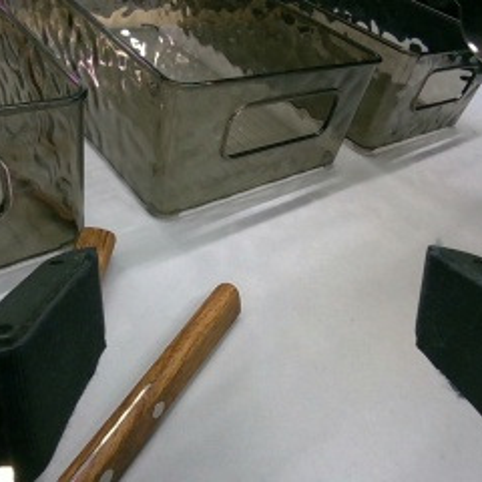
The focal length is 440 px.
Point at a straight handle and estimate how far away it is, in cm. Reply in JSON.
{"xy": [183, 358], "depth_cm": 16.1}
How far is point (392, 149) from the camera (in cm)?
35.0
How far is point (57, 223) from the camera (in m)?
0.190
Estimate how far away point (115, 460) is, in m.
0.135
